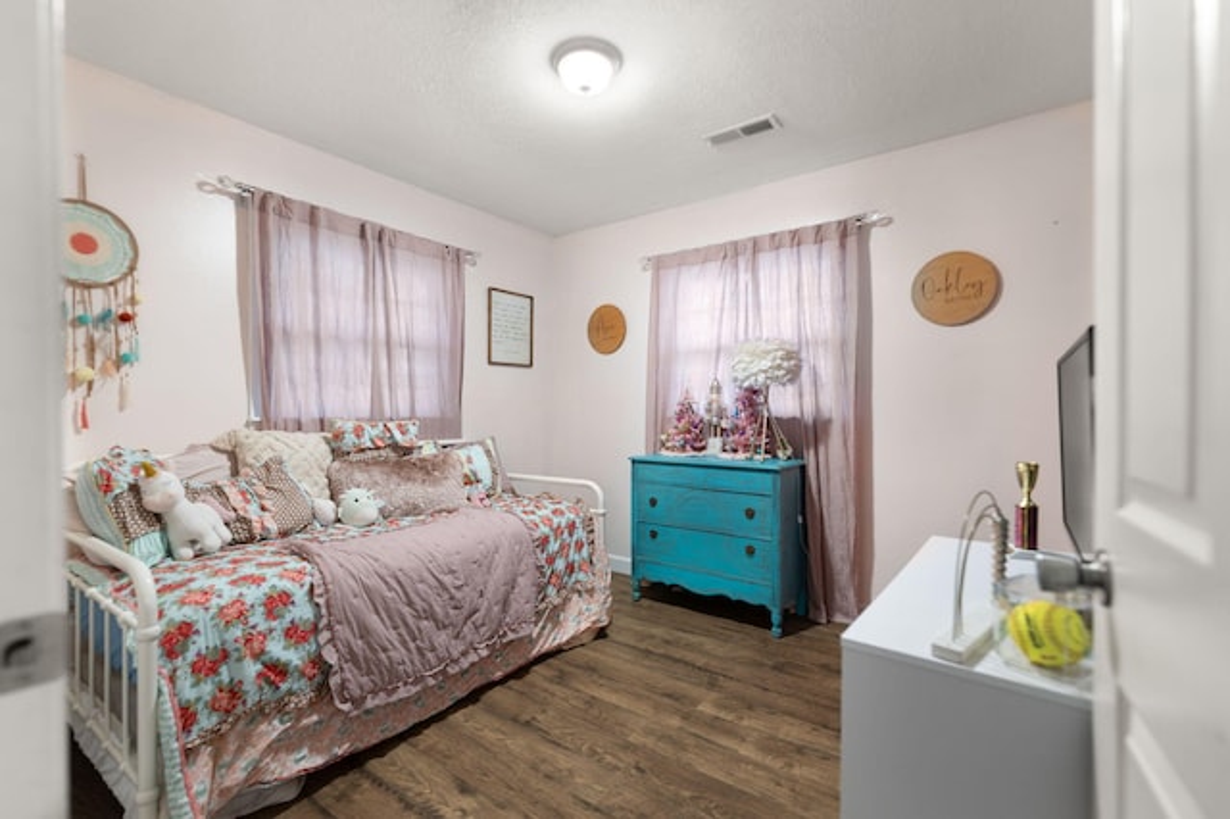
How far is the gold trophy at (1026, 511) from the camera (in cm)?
156.9
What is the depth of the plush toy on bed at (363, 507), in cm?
226.0
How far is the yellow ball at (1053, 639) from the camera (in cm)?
87.0
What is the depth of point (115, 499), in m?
1.68
